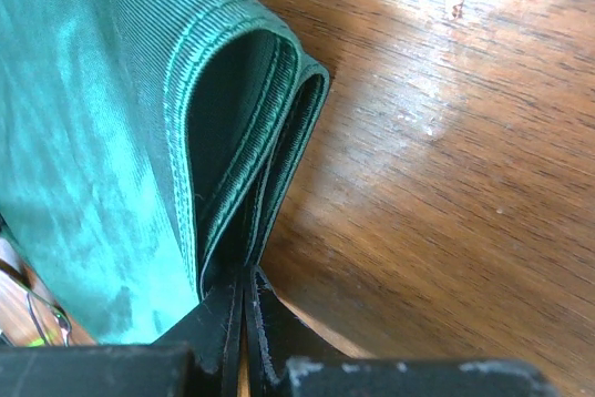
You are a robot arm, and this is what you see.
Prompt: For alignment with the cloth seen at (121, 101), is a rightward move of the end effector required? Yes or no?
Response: no

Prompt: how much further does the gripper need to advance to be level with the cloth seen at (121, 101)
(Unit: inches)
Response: 1.8 in

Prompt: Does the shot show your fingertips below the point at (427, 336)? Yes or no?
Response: no

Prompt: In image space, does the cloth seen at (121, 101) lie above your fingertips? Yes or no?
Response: yes

